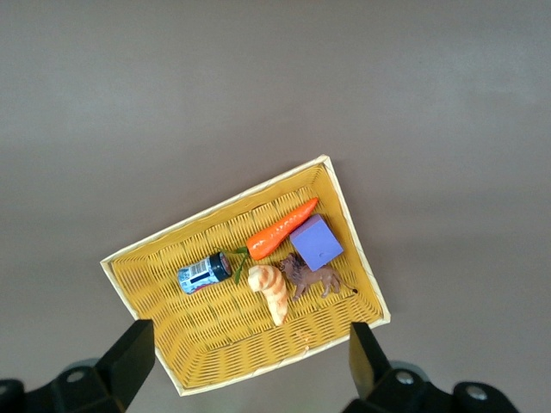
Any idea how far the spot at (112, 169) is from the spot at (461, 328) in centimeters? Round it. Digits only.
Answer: 67
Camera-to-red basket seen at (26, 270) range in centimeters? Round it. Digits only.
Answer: Not found.
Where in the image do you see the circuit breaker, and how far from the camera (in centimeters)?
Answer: Not in this picture.
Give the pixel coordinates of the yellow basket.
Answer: (214, 211)
